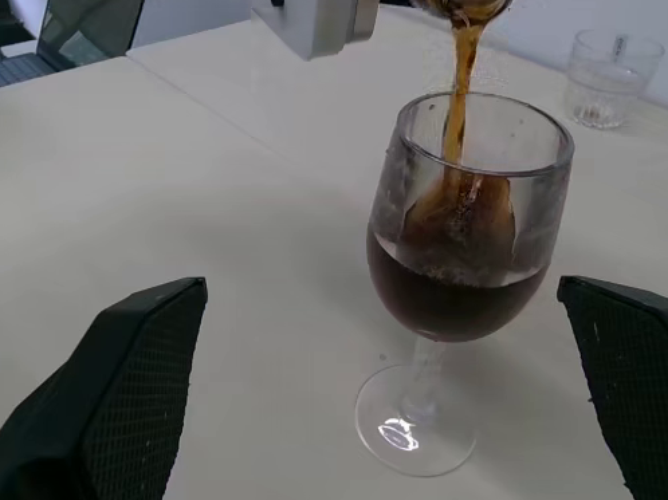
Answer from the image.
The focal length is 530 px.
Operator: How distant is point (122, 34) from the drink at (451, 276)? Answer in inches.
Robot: Just about 36.4 in.
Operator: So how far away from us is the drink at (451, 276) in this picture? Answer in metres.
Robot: It's 0.183 m away.
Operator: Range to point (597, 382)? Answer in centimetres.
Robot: 9.0 cm.
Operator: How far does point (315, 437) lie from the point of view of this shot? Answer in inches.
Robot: Depth: 11.3 in.
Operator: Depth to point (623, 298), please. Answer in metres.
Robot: The depth is 0.084 m.
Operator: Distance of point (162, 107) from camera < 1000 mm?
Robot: yes
